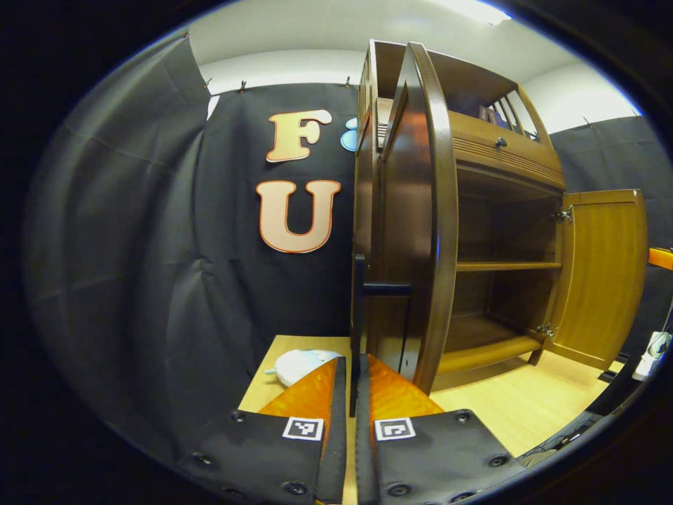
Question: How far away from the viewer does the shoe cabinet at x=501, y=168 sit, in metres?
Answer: 0.312 metres

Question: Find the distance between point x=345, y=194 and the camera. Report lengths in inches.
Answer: 30.3 inches

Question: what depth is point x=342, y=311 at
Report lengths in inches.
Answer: 32.7 inches

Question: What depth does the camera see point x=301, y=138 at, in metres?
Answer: 0.782 metres

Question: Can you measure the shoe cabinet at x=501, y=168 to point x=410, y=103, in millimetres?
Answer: 299 millimetres

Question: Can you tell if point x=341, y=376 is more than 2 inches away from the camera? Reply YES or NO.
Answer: YES

